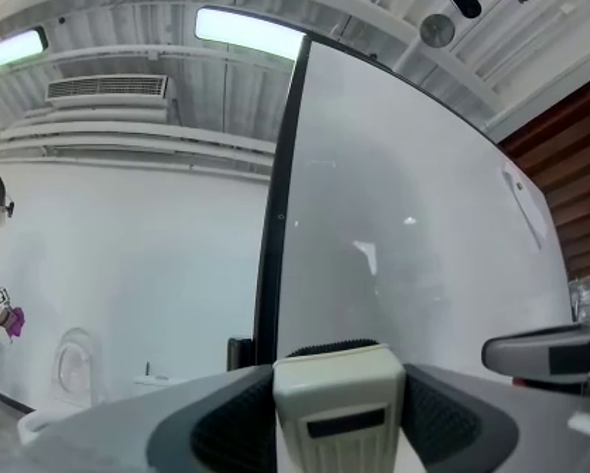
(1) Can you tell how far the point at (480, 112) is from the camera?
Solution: 50 inches
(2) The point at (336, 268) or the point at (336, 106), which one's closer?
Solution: The point at (336, 268)
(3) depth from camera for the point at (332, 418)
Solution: 3 inches
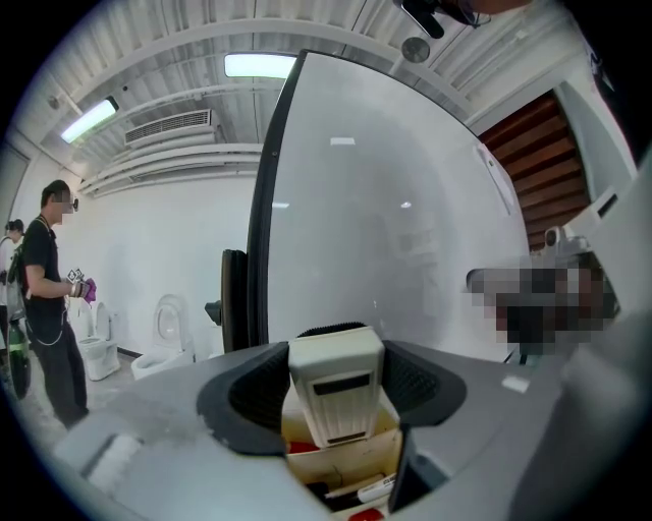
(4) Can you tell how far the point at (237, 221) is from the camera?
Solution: 65 inches
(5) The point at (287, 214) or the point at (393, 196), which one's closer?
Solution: The point at (287, 214)
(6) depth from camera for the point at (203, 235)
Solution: 60 inches
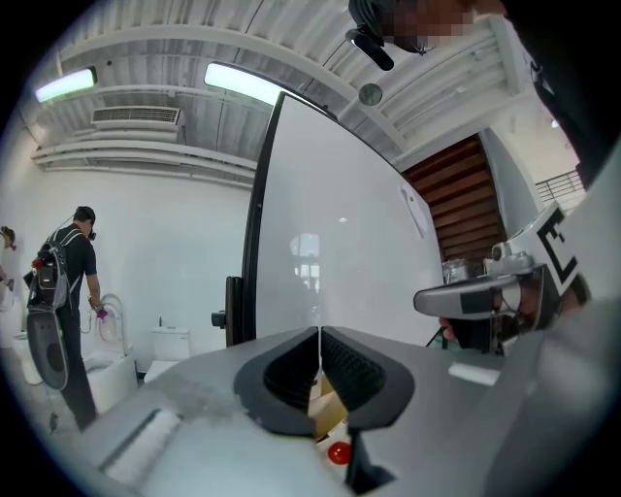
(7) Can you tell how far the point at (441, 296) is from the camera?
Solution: 5 inches
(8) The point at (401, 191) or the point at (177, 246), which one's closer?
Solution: The point at (401, 191)
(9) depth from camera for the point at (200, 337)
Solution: 47 inches
